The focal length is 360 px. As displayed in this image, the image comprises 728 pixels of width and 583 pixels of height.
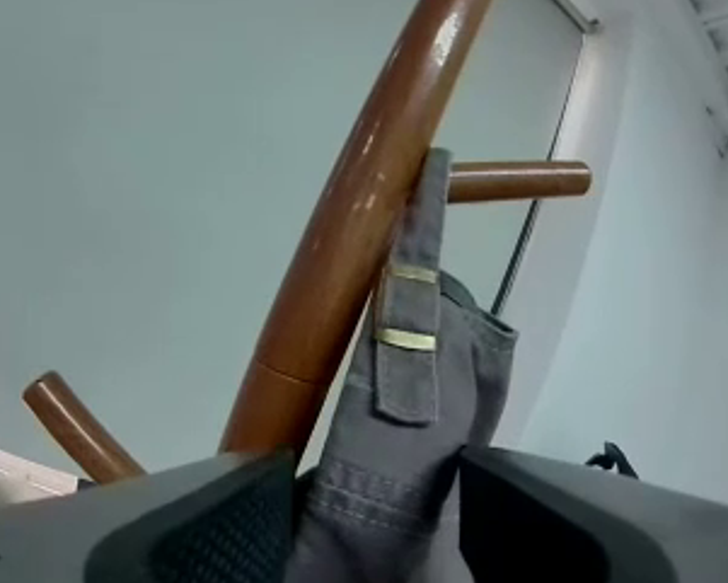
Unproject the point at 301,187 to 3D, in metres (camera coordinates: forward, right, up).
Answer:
(0.933, -0.167, 0.274)

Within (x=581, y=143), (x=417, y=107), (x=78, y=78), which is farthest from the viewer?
(x=581, y=143)

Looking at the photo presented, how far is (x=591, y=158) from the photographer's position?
1.057 m

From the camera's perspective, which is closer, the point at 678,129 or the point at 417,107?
the point at 417,107

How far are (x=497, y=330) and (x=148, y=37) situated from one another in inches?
42.43

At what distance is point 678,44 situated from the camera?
45.91 inches

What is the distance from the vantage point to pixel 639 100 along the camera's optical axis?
40.85 inches

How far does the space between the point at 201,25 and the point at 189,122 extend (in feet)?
0.894

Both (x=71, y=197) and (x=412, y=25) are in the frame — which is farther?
(x=71, y=197)

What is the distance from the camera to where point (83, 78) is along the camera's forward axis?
2.273 feet

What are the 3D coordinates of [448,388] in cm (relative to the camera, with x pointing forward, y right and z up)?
(10.5, 2.5, -2.9)

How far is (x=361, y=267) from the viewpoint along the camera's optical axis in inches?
5.11

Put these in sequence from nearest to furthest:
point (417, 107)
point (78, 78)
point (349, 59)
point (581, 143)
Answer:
point (417, 107) < point (78, 78) < point (349, 59) < point (581, 143)

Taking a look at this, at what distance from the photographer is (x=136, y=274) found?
0.815 m

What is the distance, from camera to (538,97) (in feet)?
3.875

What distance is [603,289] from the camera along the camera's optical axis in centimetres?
100.6

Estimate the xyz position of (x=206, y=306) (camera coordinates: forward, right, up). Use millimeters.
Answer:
(888, -398, -39)

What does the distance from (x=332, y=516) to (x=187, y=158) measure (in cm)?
92.8

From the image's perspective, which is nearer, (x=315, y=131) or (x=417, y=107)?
(x=417, y=107)

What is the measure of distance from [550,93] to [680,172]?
0.695 meters

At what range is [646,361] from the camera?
3.938 ft

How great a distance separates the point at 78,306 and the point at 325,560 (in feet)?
3.169

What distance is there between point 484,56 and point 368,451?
53.56 inches
